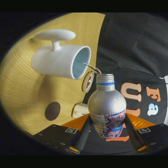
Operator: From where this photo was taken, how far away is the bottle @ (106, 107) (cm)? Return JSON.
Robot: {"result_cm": 9.5}
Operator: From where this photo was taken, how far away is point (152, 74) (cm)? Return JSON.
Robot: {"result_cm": 76.5}
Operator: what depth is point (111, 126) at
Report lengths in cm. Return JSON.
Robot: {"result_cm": 10.0}
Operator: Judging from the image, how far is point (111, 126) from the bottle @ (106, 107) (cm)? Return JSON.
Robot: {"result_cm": 4.5}
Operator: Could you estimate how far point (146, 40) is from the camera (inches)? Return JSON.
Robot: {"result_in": 16.9}
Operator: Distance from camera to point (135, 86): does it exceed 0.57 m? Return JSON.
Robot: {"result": true}
